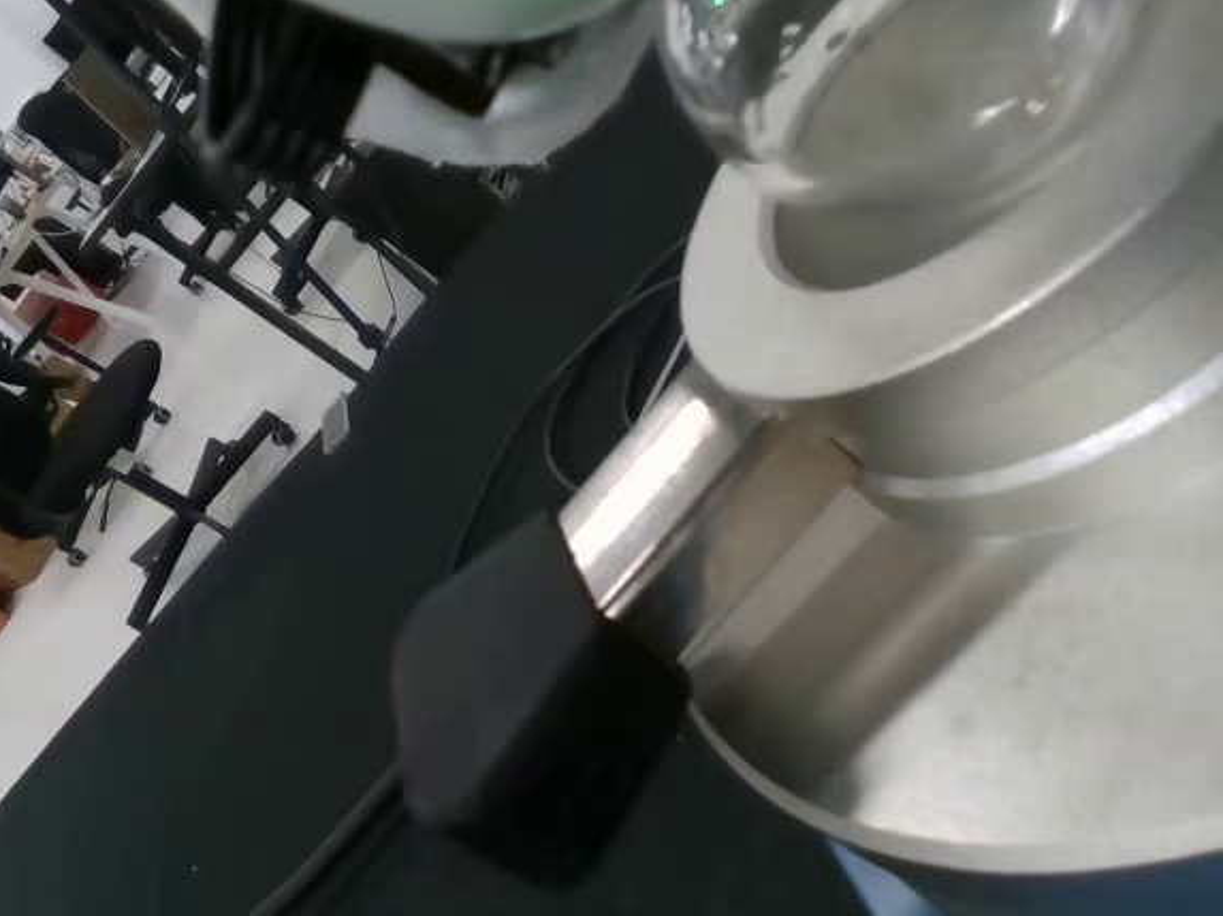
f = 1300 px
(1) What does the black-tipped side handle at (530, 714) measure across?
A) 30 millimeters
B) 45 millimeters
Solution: A)
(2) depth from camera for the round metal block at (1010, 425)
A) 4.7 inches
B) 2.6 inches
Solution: A)
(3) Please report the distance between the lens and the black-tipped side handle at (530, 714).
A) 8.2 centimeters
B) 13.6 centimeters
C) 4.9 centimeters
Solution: B)
